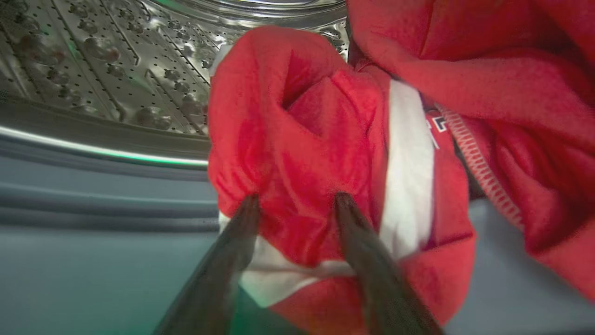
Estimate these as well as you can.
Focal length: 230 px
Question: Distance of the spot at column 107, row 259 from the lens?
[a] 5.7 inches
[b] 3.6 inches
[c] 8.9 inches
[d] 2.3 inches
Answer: b

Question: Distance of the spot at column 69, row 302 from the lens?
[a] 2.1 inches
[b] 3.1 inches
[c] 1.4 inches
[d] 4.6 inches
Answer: b

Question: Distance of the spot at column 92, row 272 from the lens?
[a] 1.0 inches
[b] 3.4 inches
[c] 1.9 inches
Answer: b

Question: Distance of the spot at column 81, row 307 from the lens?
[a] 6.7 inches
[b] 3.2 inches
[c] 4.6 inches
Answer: b

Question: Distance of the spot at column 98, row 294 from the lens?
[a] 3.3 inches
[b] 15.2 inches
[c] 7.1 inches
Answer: a

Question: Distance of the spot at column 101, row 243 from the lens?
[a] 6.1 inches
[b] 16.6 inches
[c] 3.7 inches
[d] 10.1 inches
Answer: c

